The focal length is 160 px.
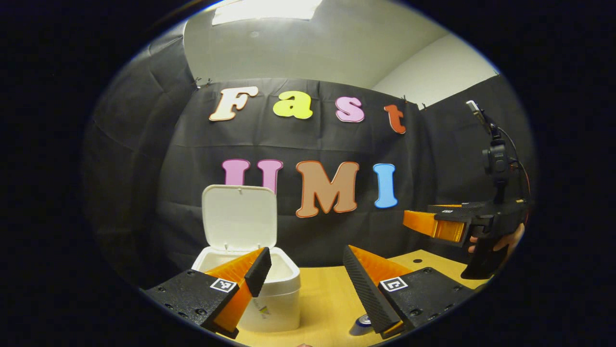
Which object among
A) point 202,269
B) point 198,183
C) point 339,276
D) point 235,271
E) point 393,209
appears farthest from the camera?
point 393,209

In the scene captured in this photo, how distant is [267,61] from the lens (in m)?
1.42

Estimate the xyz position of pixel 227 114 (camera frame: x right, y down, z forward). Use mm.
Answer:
(-471, -400, 738)

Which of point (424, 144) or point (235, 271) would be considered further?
point (424, 144)

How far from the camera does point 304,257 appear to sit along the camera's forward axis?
693mm

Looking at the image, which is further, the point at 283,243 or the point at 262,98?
the point at 262,98

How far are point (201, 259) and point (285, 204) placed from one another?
503mm

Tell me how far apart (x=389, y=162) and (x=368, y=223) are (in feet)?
1.35

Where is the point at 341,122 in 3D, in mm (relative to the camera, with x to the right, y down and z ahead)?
(195, -345, 827)

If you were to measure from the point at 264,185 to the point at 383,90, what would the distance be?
6.407 feet

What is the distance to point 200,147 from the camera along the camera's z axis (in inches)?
26.73

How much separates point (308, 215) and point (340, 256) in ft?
1.08

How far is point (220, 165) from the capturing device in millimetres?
690

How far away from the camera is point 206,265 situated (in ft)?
0.74

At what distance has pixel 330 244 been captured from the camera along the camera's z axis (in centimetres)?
71.9

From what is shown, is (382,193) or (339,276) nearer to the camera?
(339,276)

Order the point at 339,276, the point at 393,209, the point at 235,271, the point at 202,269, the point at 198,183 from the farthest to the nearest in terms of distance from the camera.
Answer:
the point at 393,209, the point at 198,183, the point at 339,276, the point at 202,269, the point at 235,271

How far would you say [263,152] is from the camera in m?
0.73

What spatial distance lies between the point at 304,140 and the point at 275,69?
1705 millimetres

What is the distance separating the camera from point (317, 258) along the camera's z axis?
2.291ft

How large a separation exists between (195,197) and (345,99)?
1106mm

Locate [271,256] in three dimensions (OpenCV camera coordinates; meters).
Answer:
(-0.096, 0.244, 0.341)

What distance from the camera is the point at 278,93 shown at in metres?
0.82
